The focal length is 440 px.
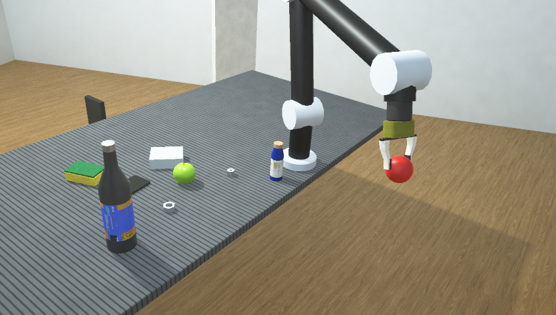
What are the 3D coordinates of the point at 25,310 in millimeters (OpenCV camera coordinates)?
(-551, 335, 965)

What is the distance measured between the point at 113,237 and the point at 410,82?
32.50 inches

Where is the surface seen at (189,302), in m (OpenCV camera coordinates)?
(-0.399, 0.657, 1.996)

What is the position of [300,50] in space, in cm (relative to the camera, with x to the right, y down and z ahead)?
(7.3, -34.4, 141.7)

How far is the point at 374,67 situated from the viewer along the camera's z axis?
3.568 feet

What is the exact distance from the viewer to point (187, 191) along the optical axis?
4.627 feet

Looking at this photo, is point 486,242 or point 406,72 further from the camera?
point 486,242

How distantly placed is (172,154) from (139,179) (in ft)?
0.500

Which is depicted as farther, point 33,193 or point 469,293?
point 469,293

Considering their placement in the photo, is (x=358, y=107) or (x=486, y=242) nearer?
(x=358, y=107)

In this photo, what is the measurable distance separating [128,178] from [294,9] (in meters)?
0.760

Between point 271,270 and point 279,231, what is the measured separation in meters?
0.315

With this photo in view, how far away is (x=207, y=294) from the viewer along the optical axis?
2043 mm

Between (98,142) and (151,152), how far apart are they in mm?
269

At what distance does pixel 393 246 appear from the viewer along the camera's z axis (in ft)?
7.975

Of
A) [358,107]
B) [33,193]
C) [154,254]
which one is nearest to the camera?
[154,254]

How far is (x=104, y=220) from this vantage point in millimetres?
1099

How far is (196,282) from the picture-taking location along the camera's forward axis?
2107mm

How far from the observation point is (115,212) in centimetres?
107.9

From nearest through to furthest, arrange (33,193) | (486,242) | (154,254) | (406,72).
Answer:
(406,72) → (154,254) → (33,193) → (486,242)

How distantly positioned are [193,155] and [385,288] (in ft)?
3.862

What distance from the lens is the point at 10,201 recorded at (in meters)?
1.308

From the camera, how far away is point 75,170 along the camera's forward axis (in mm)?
1409
